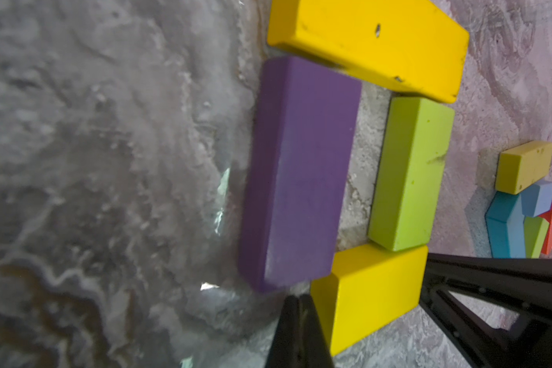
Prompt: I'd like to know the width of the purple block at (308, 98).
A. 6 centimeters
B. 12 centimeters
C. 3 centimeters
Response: C. 3 centimeters

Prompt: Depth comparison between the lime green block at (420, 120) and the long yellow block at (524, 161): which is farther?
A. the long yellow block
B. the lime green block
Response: A. the long yellow block

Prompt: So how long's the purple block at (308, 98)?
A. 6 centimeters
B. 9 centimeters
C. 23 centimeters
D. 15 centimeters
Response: A. 6 centimeters

